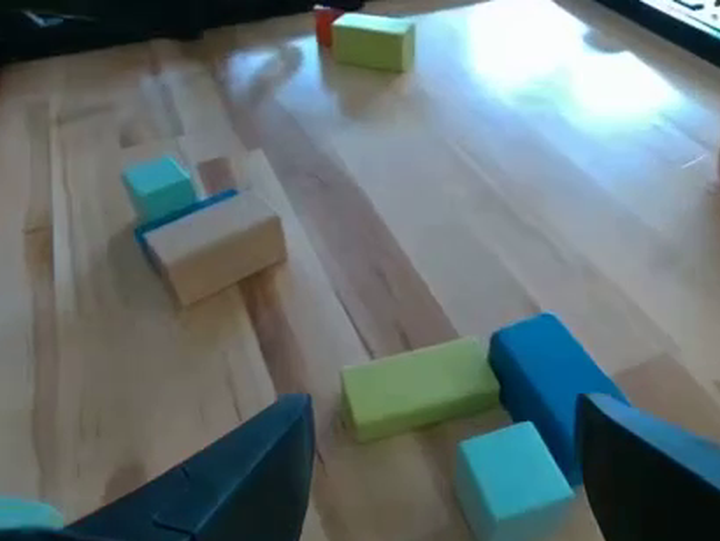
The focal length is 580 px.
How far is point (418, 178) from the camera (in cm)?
35.6
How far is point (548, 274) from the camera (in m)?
0.295
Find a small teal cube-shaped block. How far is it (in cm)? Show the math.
Pixel: (513, 489)
Edges: (489, 434), (534, 540)
Span in pixels = sqrt((534 - 489)^2 + (540 - 434)^2) = 115 px
Physical span: about 3.9 cm
Distance from the camera = focal length * physical span / span in pixels = 580 * 3.9 / 115 = 19.7 cm
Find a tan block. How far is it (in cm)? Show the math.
Pixel: (220, 243)
Edges: (162, 271), (277, 220)
Span in pixels = sqrt((277 - 162)^2 + (271 - 220)^2) = 126 px
Physical span: about 6.0 cm
Distance from the camera = focal length * physical span / span in pixels = 580 * 6.0 / 126 = 27.6 cm
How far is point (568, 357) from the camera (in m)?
0.221
